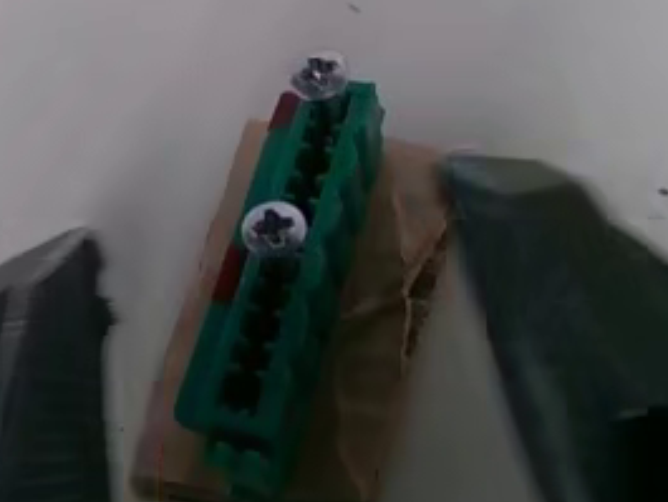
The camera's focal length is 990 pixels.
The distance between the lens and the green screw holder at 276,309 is 10 centimetres.
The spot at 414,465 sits 11 centimetres from the camera.
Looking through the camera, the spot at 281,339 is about 10 centimetres away.
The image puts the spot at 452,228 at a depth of 12 centimetres.
